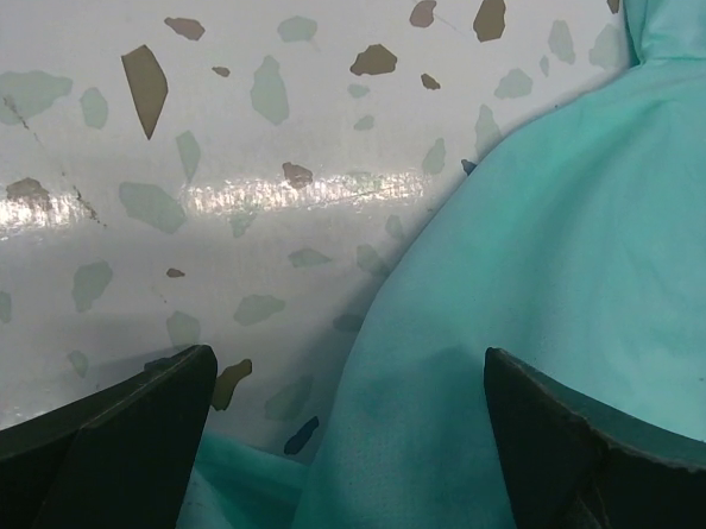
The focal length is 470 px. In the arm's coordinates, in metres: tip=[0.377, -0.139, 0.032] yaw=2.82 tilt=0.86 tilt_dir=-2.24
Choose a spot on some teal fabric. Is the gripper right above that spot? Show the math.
Teal fabric: at (586, 253)
Where the gripper would land: (345, 355)
Offset right in the image ≈ 0.104 m
Offset up in the image ≈ 0.035 m
Image right, in the arm's axes = (cos(yaw), sin(yaw)) = (cos(2.82), sin(2.82)) = (-0.949, 0.316)
Image up, in the arm's axes = (-sin(yaw), cos(yaw)) = (-0.316, -0.949)
Move = offset right × image right + offset up × image up = 0.104 × (-0.949, 0.316) + 0.035 × (-0.316, -0.949) = (-0.110, 0.000) m
Target = tip + move = (0.377, -0.139) + (-0.110, 0.000) = (0.267, -0.139) m
Distance to move = √((-0.110)² + 0.000²) = 0.110 m
Lined up (within 0.02 m)? 0.110 ≥ 0.02, so no
